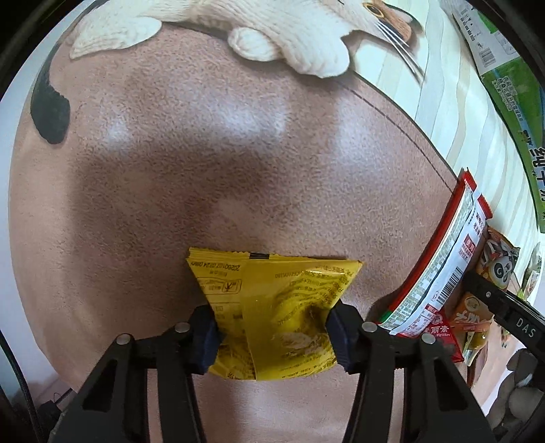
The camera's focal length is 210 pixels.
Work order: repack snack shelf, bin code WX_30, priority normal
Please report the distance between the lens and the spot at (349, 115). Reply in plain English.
Roughly 81 mm.
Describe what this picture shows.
Seen from above, a black gripper with ribbed fingers is grasping a small crinkled packet on a brownish surface with part of a cartoon-like animal print, while several other wrapped items lie along the right side.
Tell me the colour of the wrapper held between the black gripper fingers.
The wrapper between the gripper fingers is yellow.
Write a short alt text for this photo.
A black robotic gripper closes around a shiny packet on a surface printed with an animal design, with other packaged items off to the right.
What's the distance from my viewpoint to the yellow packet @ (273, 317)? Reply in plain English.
I'd estimate 82 mm.
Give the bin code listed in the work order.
WX_30
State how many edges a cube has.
12 edges
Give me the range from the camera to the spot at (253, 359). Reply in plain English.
The camera is 83 mm from the spot at (253, 359).
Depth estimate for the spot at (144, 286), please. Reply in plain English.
Looks like 94 mm.
